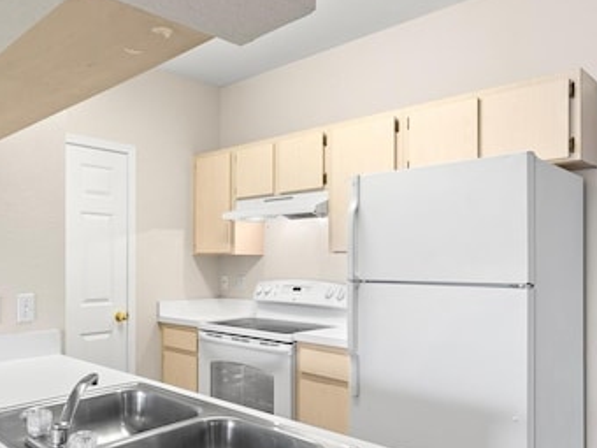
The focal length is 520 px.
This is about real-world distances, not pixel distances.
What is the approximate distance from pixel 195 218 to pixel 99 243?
85 cm

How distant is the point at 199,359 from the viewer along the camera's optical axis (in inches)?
129

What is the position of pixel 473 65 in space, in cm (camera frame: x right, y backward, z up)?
(90, -308, 83)

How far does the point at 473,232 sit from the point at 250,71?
2.38 metres

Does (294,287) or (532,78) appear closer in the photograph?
(532,78)

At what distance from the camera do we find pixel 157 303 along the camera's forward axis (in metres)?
3.59

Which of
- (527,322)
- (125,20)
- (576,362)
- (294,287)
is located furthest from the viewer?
(294,287)

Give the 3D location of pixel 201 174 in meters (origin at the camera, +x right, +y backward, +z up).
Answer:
(-0.76, -3.93, 0.37)

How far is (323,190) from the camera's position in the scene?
326 centimetres

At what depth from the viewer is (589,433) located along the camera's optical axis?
2628mm

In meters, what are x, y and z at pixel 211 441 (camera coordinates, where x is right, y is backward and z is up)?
(-0.24, -1.35, -0.59)

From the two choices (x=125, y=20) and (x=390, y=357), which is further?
(x=390, y=357)

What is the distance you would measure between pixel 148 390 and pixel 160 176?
2.35 meters

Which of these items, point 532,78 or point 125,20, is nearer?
point 125,20

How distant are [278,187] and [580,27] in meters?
1.71

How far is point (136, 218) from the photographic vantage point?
3.51m

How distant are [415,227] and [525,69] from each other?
1.16 meters

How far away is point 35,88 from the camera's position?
1270 millimetres

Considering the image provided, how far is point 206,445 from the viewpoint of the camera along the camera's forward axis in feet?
4.41

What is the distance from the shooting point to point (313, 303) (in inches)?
135

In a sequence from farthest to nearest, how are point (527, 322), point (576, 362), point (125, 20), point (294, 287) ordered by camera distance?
point (294, 287) → point (576, 362) → point (527, 322) → point (125, 20)

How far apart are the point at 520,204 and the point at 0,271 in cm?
206

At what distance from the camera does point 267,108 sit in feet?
13.1
